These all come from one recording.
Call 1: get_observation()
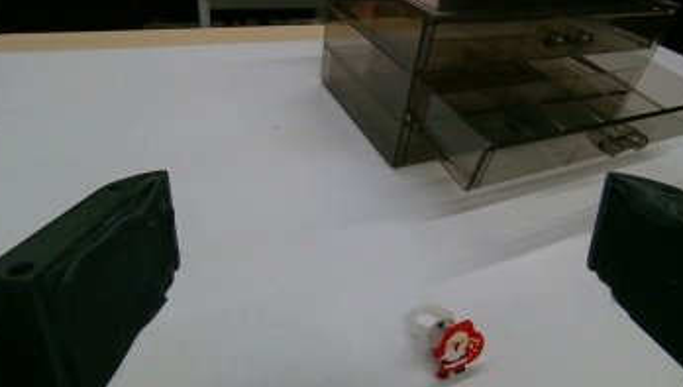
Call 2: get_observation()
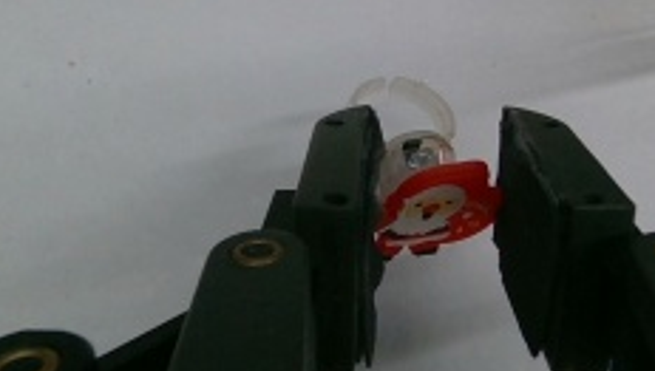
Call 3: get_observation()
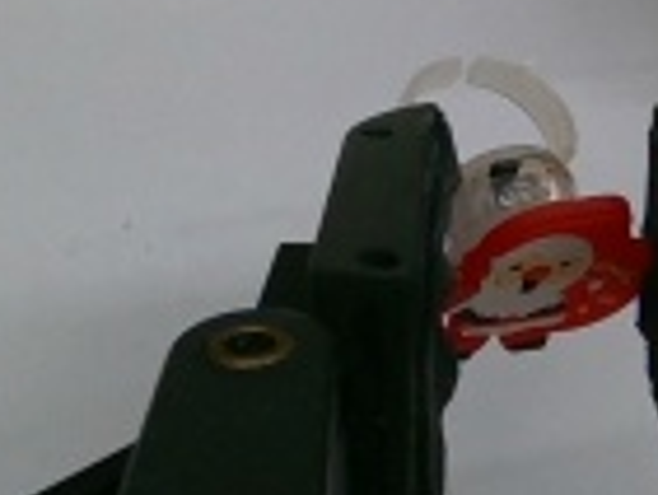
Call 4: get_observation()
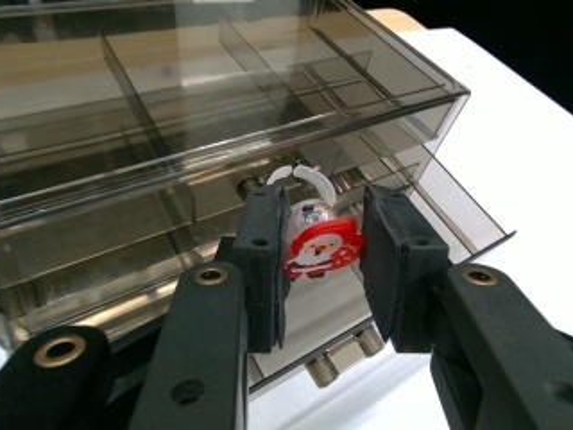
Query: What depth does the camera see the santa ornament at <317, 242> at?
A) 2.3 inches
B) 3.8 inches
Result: B)
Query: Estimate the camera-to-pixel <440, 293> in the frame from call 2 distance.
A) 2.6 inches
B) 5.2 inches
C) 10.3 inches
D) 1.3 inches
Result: B)
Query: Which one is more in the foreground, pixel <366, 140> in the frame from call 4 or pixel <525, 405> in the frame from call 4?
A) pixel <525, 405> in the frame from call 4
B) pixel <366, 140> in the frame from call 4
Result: A)
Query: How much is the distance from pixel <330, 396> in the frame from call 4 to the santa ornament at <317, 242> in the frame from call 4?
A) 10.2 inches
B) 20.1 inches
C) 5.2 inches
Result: C)
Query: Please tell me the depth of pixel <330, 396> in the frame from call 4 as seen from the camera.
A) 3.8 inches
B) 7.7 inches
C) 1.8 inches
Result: B)
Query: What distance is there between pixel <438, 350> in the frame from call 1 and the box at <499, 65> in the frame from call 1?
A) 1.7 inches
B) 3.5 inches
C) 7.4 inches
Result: C)
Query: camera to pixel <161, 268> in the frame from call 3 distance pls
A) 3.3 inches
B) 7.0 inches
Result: B)
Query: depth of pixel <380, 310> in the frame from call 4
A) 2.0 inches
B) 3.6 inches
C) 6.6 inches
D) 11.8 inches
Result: B)
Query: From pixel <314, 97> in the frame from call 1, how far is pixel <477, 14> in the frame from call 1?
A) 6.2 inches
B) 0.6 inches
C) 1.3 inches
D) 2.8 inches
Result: A)
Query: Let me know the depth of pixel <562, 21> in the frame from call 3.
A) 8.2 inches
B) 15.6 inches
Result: A)
